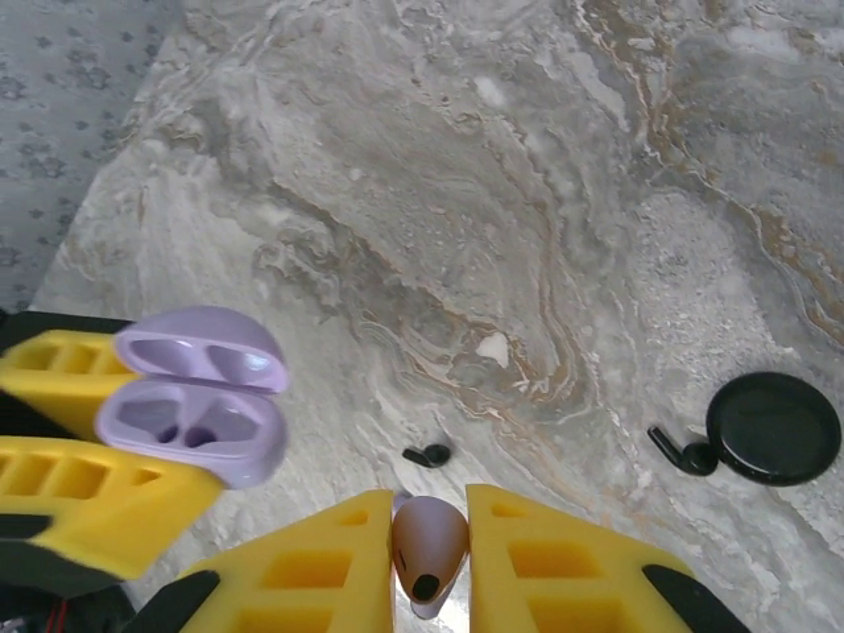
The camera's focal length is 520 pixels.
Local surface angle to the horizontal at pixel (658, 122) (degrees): 0
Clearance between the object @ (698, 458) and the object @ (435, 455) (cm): 10.9
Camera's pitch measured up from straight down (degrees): 31
